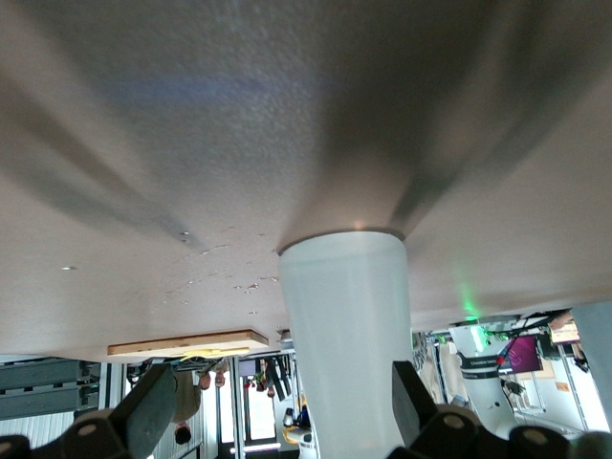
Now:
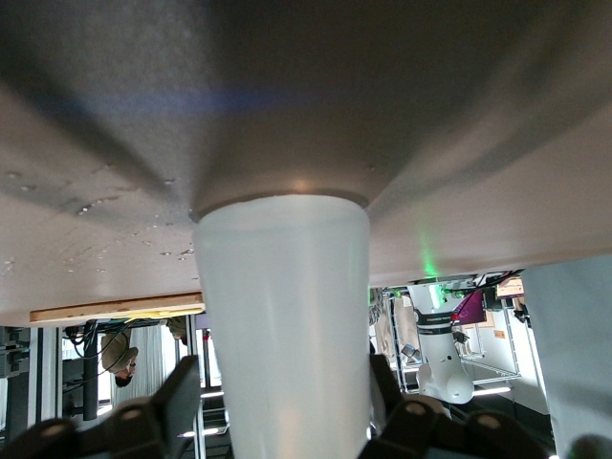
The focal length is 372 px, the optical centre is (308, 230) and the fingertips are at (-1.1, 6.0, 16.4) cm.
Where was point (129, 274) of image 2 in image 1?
[202, 308]
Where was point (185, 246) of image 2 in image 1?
[253, 280]
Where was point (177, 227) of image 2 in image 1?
[256, 263]
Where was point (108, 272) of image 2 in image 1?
[186, 305]
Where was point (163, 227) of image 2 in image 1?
[245, 264]
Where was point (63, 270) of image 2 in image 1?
[150, 304]
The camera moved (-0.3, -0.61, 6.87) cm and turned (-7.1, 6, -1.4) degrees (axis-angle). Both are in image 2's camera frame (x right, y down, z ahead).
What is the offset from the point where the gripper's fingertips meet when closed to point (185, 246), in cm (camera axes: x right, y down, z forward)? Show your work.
Same point in image 1: (253, 280)
Lens distortion: small
With the camera's turn undone = (253, 280) rotated by (7.1, -6, 1.4) degrees = (212, 232)
Parallax in x = 212 - 185 = 27 px
Pixels from centre = 212 - 308 = -96 px
Depth = (focal length × move right - pixels from centre × move ahead) / parallax = (372 × (-0.3) - (-96) × 6.87) / 27 = (-111.6 - (-659.52)) / 27 = 547.92 / 27 = 20.3 cm
Right of the camera = (x - centre x) × depth / focal length = (185 - 308) × 20.3 / 372 = -6.7 cm
Down from the camera = (y - centre y) × depth / focal length = (246 - 230) × 20.3 / 372 = 0.9 cm
Offset = (right, down, depth) - fingertips = (-6.7, 0.9, 20.3) - (-1.1, 6.0, 16.4) = (-5.6, -5.1, 3.9) cm
Between the fingers? no
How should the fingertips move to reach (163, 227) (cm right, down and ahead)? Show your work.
Same point in image 1: (245, 264)
Lens distortion: small
With the camera's turn undone = (245, 264) rotated by (7.1, -6, 1.4) degrees = (204, 216)
Parallax in x = 204 - 163 = 41 px
Pixels from centre = 204 - 308 = -104 px
Depth = (focal length × move right - pixels from centre × move ahead) / parallax = (372 × (-0.3) - (-104) × 6.87) / 41 = (-111.6 - (-714.48)) / 41 = 602.88 / 41 = 14.7 cm
Right of the camera = (x - centre x) × depth / focal length = (163 - 308) × 14.7 / 372 = -5.7 cm
Down from the camera = (y - centre y) × depth / focal length = (227 - 230) × 14.7 / 372 = -0.1 cm
Offset = (right, down, depth) - fingertips = (-5.7, -0.1, 14.7) - (-1.1, 6.0, 16.4) = (-4.6, -6.1, -1.7) cm
Between the fingers? no
